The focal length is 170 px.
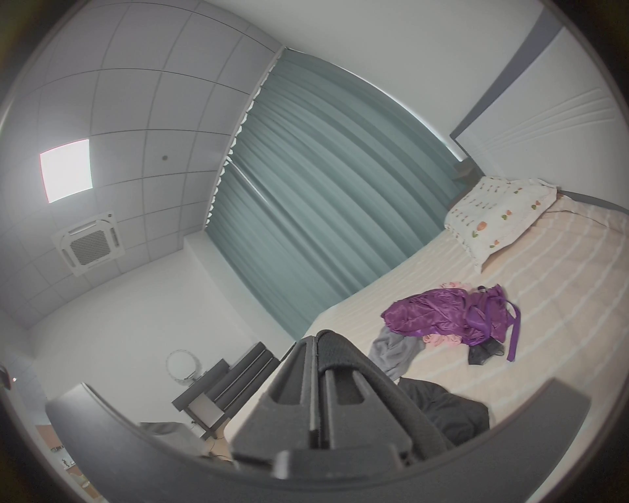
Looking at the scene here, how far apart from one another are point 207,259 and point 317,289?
2.142 m

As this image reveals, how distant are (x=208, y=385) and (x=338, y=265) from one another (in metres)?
2.394

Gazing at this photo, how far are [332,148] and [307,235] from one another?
38.00 inches

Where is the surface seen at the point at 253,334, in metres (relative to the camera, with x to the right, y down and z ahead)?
(-1.017, 1.380, 2.586)

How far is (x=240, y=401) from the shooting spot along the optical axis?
178.0cm

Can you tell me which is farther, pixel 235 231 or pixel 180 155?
pixel 235 231

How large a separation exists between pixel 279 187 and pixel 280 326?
7.751ft

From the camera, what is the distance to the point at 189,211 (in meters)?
2.413

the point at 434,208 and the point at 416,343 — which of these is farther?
the point at 434,208

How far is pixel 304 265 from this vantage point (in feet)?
6.970

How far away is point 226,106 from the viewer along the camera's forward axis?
150.0 cm

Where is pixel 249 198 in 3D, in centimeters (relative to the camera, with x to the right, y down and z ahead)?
(-90.0, -72.9, 219.6)

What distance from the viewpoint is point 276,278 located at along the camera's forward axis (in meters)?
2.478

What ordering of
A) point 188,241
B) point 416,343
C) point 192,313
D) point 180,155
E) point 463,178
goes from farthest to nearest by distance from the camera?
point 188,241
point 192,313
point 180,155
point 463,178
point 416,343

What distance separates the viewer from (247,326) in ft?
8.541

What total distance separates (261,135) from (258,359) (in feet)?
10.489

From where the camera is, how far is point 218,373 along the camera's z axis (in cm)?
186.7

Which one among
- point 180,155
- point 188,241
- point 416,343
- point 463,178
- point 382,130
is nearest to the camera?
point 416,343

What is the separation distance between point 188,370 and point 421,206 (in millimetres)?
3620

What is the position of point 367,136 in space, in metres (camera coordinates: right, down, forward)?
(0.473, -1.031, 1.294)

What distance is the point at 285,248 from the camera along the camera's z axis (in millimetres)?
2178

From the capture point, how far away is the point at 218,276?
2767mm

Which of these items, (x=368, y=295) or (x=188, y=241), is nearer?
(x=368, y=295)
